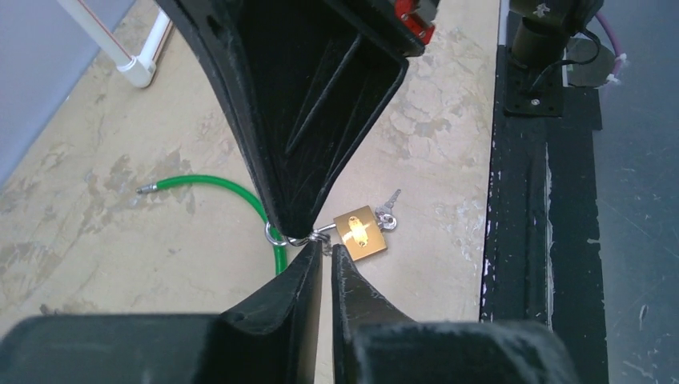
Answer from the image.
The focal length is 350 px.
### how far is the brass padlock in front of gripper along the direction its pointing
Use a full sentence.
In the gripper's forward direction, the gap from the tips to the brass padlock measures 5.9 inches.

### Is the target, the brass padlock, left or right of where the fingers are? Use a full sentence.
For alignment with the brass padlock, the direction of travel is right.

